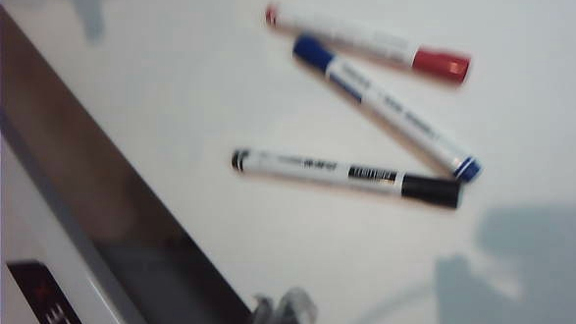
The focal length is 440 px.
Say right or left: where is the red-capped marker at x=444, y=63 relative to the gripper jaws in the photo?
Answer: Right.
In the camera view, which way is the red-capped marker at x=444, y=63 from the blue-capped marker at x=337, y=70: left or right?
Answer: Right.
